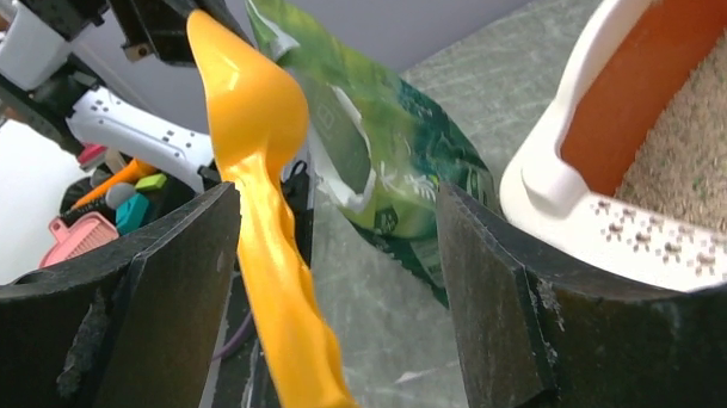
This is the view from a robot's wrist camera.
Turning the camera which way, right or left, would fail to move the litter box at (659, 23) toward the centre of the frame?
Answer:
left
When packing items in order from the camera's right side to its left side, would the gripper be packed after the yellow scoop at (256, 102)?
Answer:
no
